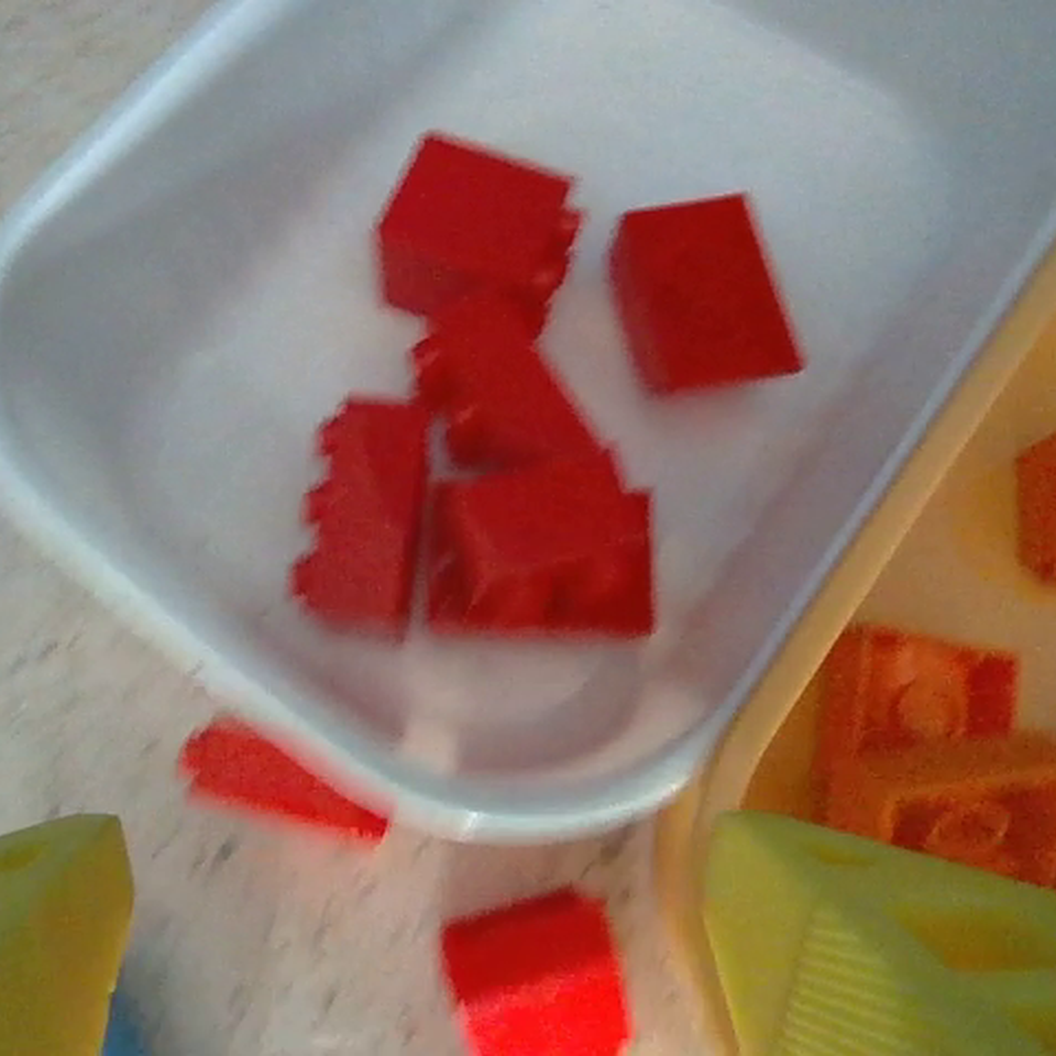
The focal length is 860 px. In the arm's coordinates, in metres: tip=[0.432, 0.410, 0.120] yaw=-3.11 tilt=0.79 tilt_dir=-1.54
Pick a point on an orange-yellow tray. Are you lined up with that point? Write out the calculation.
Orange-yellow tray: at (949, 551)
Spot straight below the gripper: (415, 844)
Gap right in the image ≈ 0.126 m
Gap up in the image ≈ 0.063 m
Image right, in the arm's axes = (cos(yaw), sin(yaw)) = (cos(-3.11), sin(-3.11)) = (-1.000, -0.032)
Image up, in the arm's axes = (-sin(yaw), cos(yaw)) = (0.032, -1.000)
Move = gap right × image right + gap up × image up = 0.126 × (-1.000, -0.032) + 0.063 × (0.032, -1.000) = (-0.124, -0.067) m
New position = tip + move = (0.432, 0.410) + (-0.124, -0.067) = (0.308, 0.343) m
Length of the move = √((-0.124)² + (-0.067)²) = 0.141 m
Lined up (within 0.02 m)? 0.141 ≥ 0.02, so no
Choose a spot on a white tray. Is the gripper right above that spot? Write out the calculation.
White tray: at (3, 375)
Spot straight below the gripper: (415, 844)
Gap right in the image ≈ -0.075 m
Gap up in the image ≈ 0.083 m
Image right, in the arm's axes = (cos(yaw), sin(yaw)) = (cos(-3.11), sin(-3.11)) = (-1.000, -0.032)
Image up, in the arm's axes = (-sin(yaw), cos(yaw)) = (0.032, -1.000)
Move = gap right × image right + gap up × image up = -0.075 × (-1.000, -0.032) + 0.083 × (0.032, -1.000) = (0.078, -0.081) m
New position = tip + move = (0.432, 0.410) + (0.078, -0.081) = (0.510, 0.329) m
Length of the move = √(0.078² + (-0.081)²) = 0.112 m
Lined up (within 0.02 m)? 0.112 ≥ 0.02, so no
